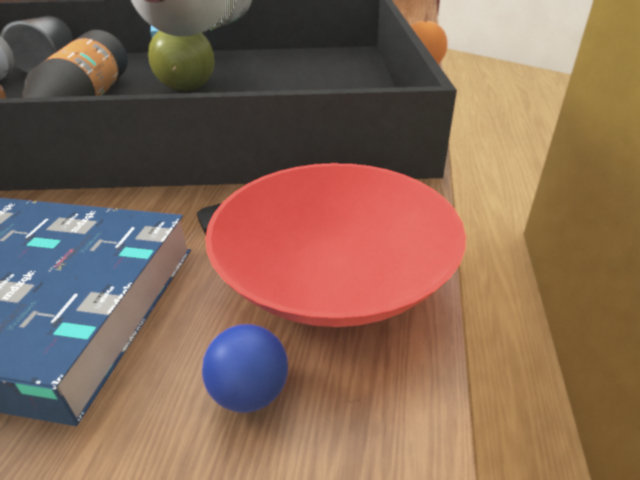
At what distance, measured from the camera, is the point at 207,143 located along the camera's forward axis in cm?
37.2

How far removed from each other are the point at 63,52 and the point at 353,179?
37.0cm

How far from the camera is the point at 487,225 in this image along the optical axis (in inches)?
55.65

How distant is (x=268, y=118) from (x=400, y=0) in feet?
2.544

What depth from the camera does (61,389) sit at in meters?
0.210

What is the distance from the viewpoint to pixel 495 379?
0.979 metres

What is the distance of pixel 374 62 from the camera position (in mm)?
643

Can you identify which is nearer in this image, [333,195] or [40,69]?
[333,195]

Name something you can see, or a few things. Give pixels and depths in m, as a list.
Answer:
- cup (34,42): 0.651 m

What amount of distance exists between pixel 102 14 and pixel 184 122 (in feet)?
1.437

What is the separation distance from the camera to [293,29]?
2.260 feet

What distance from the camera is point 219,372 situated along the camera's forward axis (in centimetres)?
20.3

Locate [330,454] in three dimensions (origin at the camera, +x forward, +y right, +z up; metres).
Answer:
(0.207, 0.005, -0.094)

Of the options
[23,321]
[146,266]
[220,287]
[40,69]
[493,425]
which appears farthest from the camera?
[493,425]

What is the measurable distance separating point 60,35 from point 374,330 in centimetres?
61.1

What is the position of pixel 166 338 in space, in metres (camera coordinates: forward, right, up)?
(0.262, -0.085, -0.055)

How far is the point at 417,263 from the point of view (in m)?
0.290
